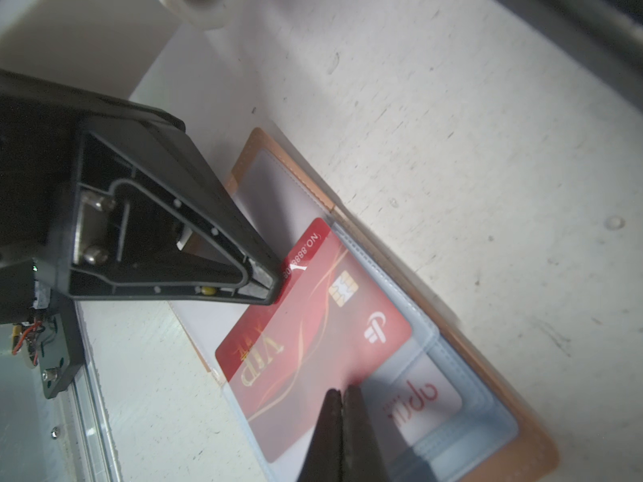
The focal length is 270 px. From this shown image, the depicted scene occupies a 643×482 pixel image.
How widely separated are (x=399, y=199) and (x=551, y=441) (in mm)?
79

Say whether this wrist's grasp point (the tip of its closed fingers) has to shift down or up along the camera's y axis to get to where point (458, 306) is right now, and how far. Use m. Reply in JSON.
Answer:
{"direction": "up", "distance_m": 0.034}

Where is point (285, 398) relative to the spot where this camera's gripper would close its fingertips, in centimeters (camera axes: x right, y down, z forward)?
(-2.0, 0.7, 1.6)

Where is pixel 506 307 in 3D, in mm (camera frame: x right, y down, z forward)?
(56, 19, 81)

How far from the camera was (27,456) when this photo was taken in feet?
0.856

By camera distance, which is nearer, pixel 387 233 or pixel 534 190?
pixel 534 190

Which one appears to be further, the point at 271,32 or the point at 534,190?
the point at 271,32

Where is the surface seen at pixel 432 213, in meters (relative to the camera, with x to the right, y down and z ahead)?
(0.038, -0.008, 0.092)

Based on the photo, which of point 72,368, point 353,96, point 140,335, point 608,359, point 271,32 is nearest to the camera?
point 608,359

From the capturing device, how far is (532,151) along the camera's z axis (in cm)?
8.1

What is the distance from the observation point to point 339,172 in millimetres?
111

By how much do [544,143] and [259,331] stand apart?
12.0cm

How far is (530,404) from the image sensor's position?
0.076 m

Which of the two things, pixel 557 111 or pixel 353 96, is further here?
pixel 353 96

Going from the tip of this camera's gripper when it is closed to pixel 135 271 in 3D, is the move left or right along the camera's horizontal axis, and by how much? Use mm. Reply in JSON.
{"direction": "left", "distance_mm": 82}

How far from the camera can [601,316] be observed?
70 mm

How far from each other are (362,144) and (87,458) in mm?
293

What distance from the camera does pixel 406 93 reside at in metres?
0.099

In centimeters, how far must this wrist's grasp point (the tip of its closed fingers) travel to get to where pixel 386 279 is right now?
4.5

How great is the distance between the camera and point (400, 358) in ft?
0.291

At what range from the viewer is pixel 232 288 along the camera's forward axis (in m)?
0.113

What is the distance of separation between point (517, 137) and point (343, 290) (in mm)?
71

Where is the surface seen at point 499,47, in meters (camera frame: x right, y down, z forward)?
(0.056, -0.057, 0.087)

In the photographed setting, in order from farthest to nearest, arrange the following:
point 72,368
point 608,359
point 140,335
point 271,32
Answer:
point 72,368 > point 140,335 > point 271,32 > point 608,359

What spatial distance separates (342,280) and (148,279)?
0.258ft

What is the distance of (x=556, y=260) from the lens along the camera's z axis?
76 mm
